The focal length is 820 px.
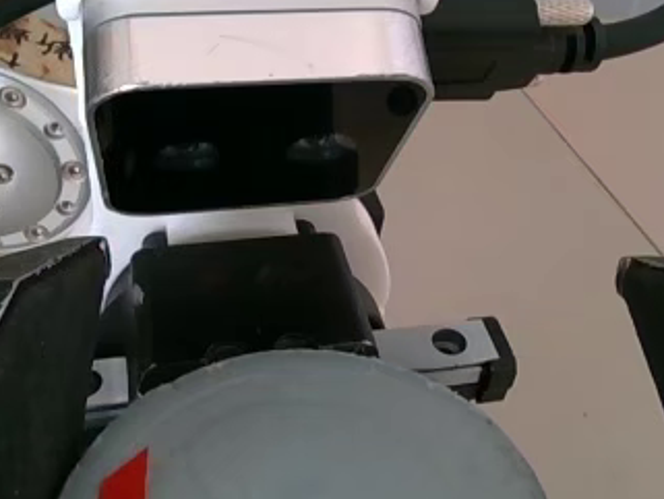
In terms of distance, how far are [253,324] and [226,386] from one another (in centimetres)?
4.4

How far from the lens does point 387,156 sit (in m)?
0.115

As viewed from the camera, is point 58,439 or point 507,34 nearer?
point 58,439

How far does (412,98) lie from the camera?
0.102 metres

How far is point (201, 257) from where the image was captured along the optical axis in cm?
14.4

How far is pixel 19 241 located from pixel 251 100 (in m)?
0.140

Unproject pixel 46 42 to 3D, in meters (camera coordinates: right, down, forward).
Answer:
(-0.068, -0.049, 0.190)

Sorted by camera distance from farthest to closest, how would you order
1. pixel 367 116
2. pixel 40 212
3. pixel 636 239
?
pixel 636 239
pixel 40 212
pixel 367 116

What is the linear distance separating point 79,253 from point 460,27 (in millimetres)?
65

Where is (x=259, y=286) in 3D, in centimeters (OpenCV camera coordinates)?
(-1.2, 0.6, 14.0)

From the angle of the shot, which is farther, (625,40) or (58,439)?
(625,40)

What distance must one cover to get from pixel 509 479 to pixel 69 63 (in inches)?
5.95

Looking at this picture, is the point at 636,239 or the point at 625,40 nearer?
the point at 625,40

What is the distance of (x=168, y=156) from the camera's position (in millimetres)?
104

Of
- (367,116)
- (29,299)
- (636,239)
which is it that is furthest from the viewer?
(636,239)

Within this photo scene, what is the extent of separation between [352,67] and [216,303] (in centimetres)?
5.5

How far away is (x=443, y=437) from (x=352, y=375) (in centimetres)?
1.2

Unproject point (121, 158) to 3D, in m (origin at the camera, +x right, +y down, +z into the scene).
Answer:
(-0.027, -0.012, 0.103)

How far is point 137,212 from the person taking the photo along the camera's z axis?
0.385ft

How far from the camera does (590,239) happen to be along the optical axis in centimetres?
46.8

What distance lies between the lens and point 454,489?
8.2 cm

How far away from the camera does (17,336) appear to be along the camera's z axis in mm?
72

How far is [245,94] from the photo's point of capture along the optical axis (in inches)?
3.72
